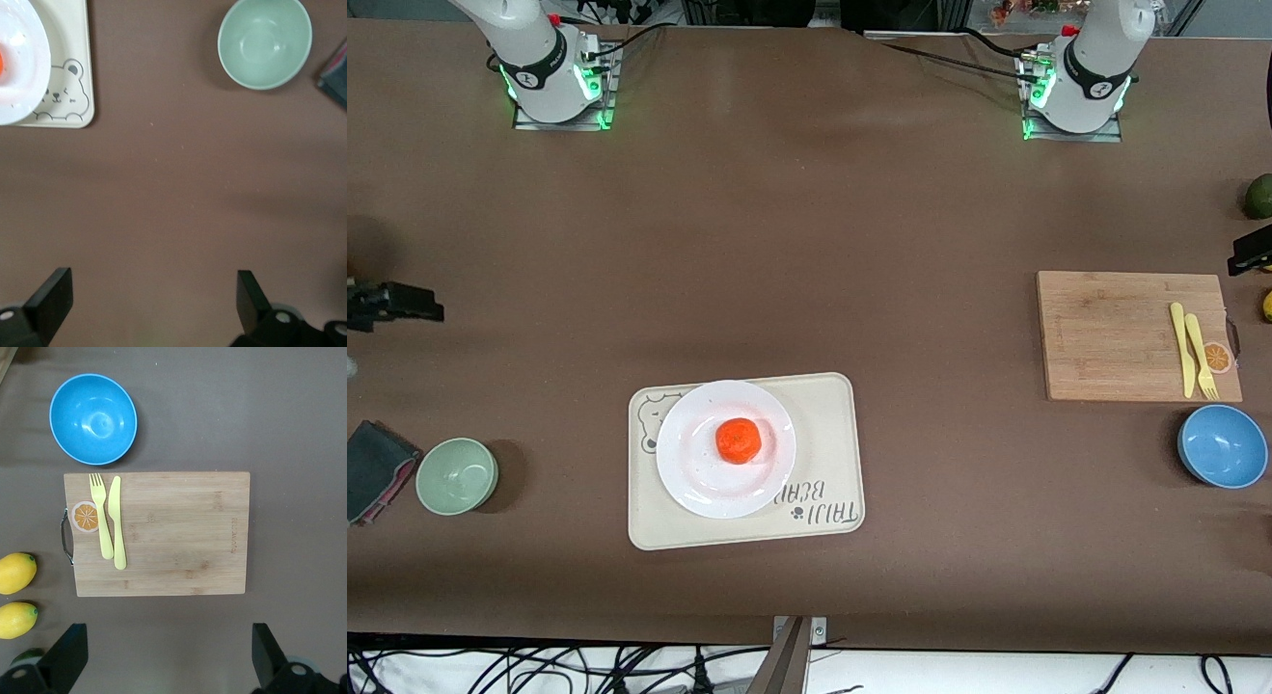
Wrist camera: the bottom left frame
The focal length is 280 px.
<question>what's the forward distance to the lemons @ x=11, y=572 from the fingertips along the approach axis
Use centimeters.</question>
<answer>The lemons @ x=11, y=572: 31.4 cm.</answer>
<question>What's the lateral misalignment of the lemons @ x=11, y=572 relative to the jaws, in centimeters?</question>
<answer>Roughly 29.7 cm left.</answer>
